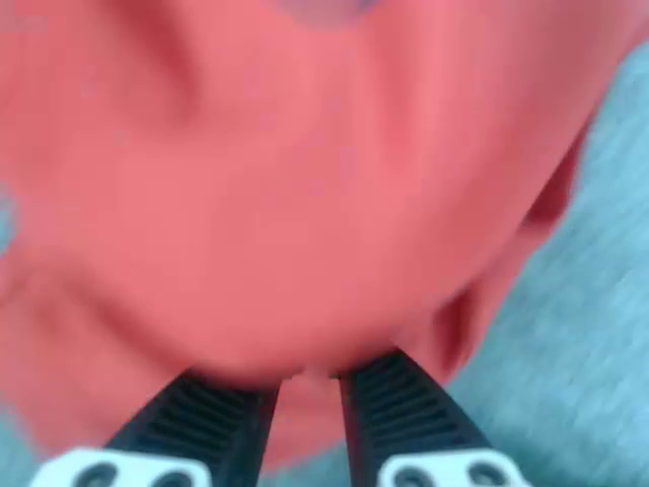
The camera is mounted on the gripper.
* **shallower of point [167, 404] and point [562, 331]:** point [167, 404]
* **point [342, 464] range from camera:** 17 cm
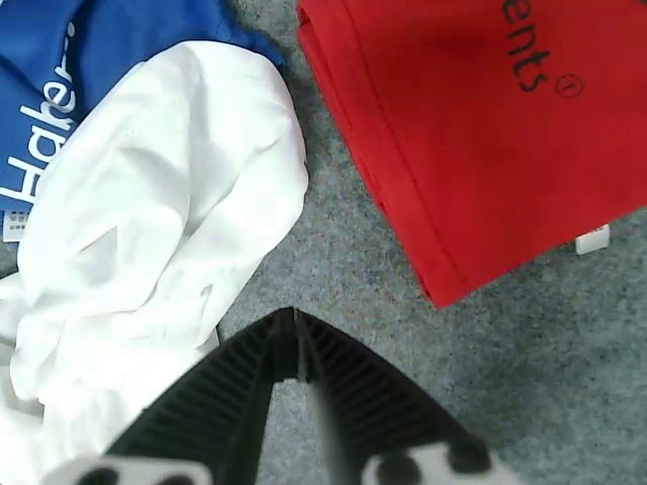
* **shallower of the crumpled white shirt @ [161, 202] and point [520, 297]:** the crumpled white shirt @ [161, 202]
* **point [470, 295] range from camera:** 24 cm
